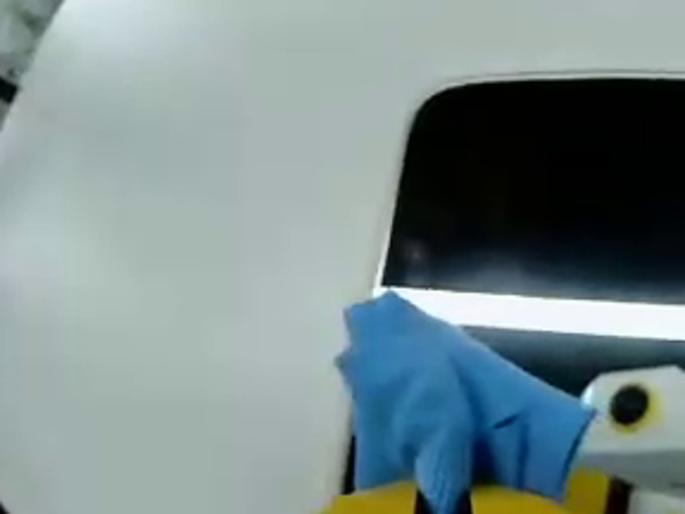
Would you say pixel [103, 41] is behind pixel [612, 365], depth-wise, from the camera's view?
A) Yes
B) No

A) Yes

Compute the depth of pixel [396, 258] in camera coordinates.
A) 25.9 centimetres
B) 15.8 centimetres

B) 15.8 centimetres

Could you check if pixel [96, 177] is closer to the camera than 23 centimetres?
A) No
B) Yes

A) No

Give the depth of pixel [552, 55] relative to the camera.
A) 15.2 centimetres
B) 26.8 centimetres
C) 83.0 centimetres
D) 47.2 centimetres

A) 15.2 centimetres

